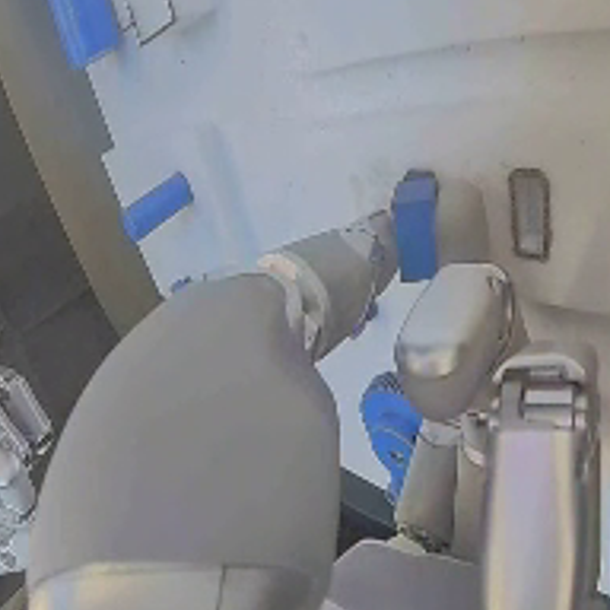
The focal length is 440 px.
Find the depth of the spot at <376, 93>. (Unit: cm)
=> 13.5
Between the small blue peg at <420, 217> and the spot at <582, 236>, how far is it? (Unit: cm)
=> 4.7
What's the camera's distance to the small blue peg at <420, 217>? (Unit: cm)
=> 11.8
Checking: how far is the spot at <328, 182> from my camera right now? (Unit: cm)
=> 16.8
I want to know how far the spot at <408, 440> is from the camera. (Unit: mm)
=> 199
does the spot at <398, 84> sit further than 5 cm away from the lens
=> Yes
